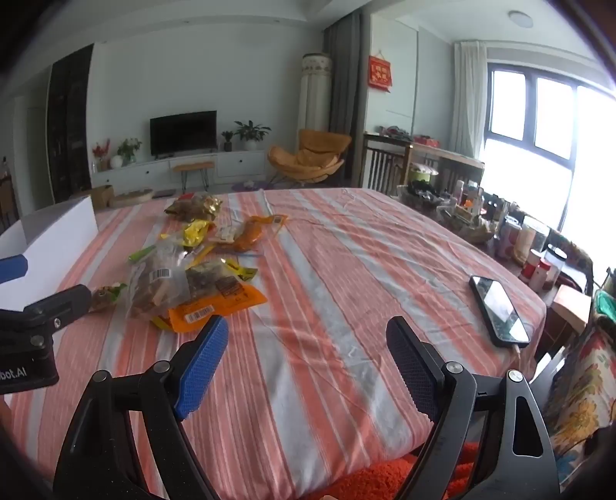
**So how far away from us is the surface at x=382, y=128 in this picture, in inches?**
89 in

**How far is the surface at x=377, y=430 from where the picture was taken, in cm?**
14 cm

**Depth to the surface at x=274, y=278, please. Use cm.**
31 cm

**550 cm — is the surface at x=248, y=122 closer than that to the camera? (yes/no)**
yes

